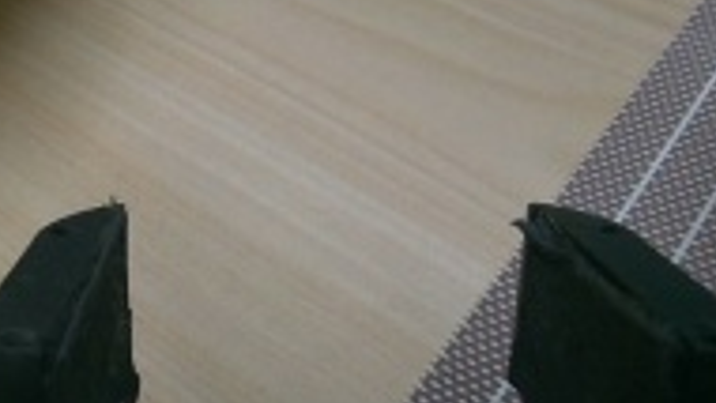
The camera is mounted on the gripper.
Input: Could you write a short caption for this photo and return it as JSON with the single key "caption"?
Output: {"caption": "Two dark gripper fingers over a pale wooden surface beside a striped woven mat"}
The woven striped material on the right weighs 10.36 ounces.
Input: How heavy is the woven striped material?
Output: 10.36 ounces
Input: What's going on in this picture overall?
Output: Two dark gripper fingers reach in from the bottom corners over a light wood-grain surface. A greyish woven material with pale stripes runs diagonally along the right side. Nothing is held between the fingers.
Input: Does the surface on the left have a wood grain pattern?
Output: Yes, it shows a light wood grain.
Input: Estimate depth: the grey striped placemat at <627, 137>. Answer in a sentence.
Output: The distance from the camera to the grey striped placemat at <627, 137> is 18.4 cm.
